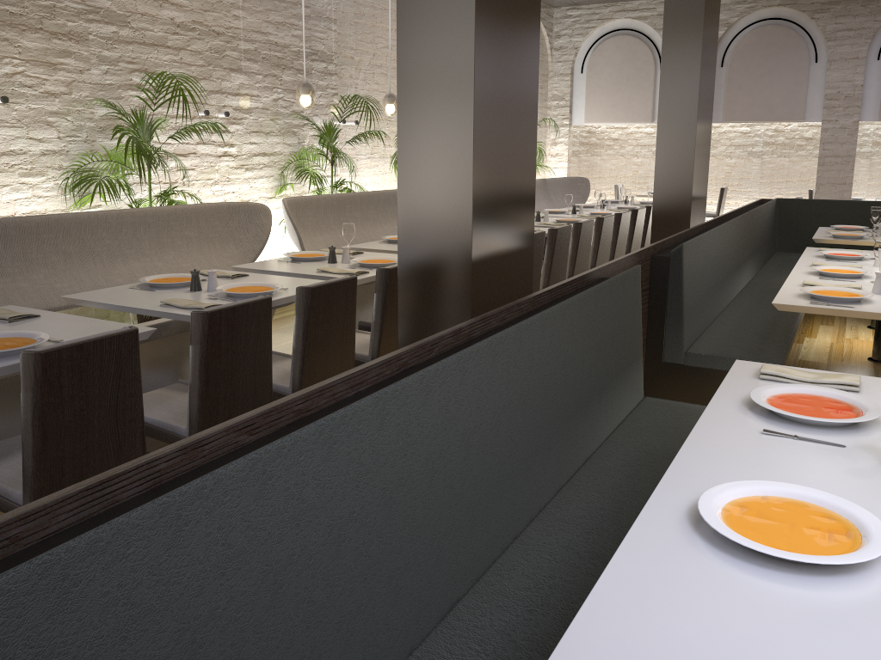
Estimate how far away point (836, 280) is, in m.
4.223
